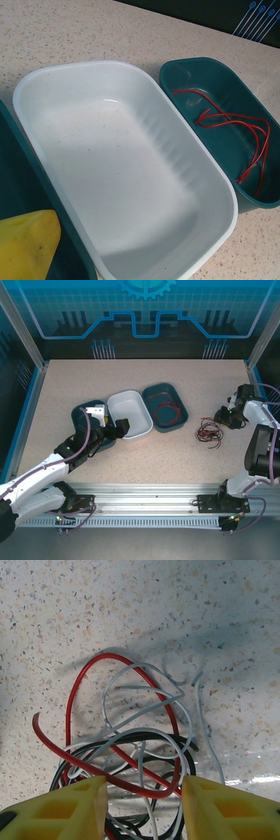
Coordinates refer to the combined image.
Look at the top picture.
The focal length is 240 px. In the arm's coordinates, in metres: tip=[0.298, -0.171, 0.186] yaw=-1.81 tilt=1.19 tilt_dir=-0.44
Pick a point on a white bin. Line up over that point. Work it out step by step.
White bin: at (32, 84)
Going straight down, the gripper lands at: (109, 267)
Gap right in the picture: about -0.105 m
Gap up in the picture: about 0.157 m
Picture right, in the arm's axes = (cos(yaw), sin(yaw)) = (cos(-1.81), sin(-1.81)) = (-0.237, -0.972)
Picture up, in the arm's axes = (-sin(yaw), cos(yaw)) = (0.972, -0.237)
Move = gap right * picture right + gap up * picture up = -0.105 * (-0.237, -0.972) + 0.157 * (0.972, -0.237) = (0.177, 0.065) m
Target = tip + move = (0.298, -0.171) + (0.177, 0.065) = (0.475, -0.106) m
Length of the move = sqrt(0.177^2 + 0.065^2) = 0.189 m
Lined up before the move (within 0.02 m)? 0.189 >= 0.02, so no
